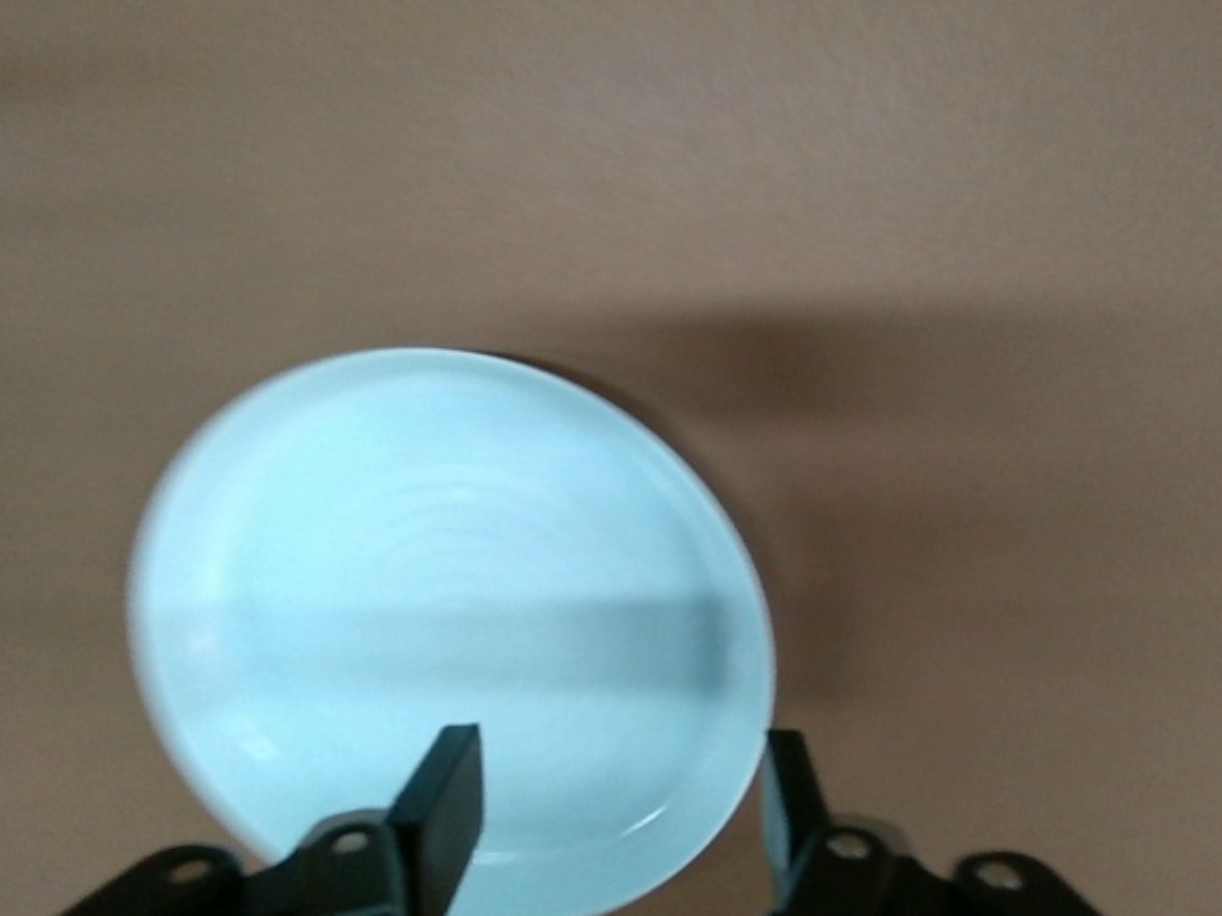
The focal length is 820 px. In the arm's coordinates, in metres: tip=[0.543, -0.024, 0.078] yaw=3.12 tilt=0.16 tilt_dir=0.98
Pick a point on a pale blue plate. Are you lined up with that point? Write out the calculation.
Pale blue plate: pixel (402, 545)
Going straight down, the gripper lands at: (664, 613)
Gap right in the picture ≈ -0.077 m
Gap up in the picture ≈ 0.019 m
Picture right, in the arm's axes = (cos(yaw), sin(yaw)) = (cos(3.12), sin(3.12)) = (-1.000, 0.022)
Picture up, in the arm's axes = (-sin(yaw), cos(yaw)) = (-0.022, -1.000)
Move = gap right × picture right + gap up × picture up = -0.077 × (-1.000, 0.022) + 0.019 × (-0.022, -1.000) = (0.077, -0.021) m
Target = tip + move = (0.543, -0.024) + (0.077, -0.021) = (0.620, -0.045) m
Distance to move = √(0.077² + (-0.021)²) = 0.080 m
Lined up (within 0.02 m)? 0.080 ≥ 0.02, so no
